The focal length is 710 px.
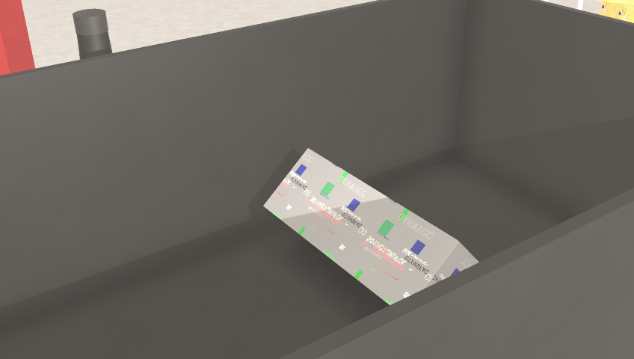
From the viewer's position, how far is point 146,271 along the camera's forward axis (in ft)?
2.253

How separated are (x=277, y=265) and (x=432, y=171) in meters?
0.264

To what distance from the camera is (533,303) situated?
0.346m

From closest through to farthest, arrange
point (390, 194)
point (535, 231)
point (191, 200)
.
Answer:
point (191, 200) < point (535, 231) < point (390, 194)

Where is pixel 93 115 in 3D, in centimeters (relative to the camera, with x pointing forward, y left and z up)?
(59.5, 18.7, 5.3)

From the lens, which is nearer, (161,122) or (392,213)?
(392,213)

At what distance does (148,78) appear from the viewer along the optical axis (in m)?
0.611

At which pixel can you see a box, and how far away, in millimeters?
[365,230], 602 millimeters

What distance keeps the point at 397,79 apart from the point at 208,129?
0.232 meters

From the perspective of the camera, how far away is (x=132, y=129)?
2.038 ft

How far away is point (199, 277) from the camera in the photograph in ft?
2.231

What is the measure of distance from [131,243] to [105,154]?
9.6 centimetres

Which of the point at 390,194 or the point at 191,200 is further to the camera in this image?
the point at 390,194

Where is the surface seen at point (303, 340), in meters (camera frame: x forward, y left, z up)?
(0.598, 0.012, -0.135)

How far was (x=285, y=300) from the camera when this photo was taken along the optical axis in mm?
647

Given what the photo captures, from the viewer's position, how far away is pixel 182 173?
0.668m

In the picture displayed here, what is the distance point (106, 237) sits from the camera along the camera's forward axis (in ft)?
2.123

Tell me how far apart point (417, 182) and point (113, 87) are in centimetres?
38.8
